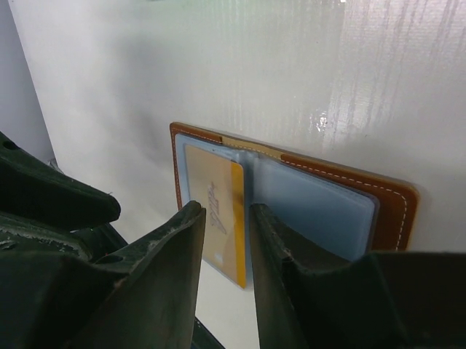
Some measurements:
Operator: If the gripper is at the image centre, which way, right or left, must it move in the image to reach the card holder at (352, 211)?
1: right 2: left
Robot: 1
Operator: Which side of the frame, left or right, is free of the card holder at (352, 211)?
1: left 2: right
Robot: 1
